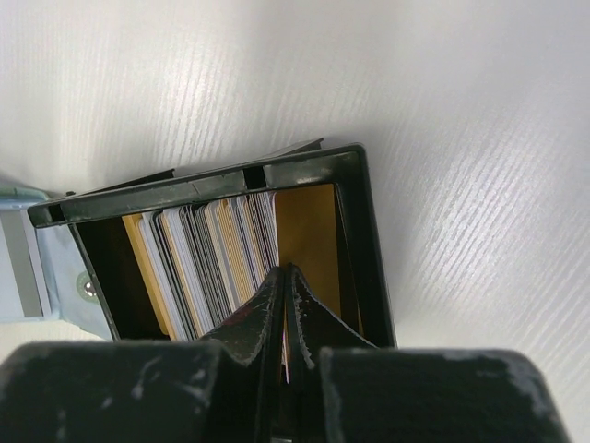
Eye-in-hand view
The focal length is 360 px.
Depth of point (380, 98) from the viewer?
About 169 millimetres.
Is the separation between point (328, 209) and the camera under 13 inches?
Yes.
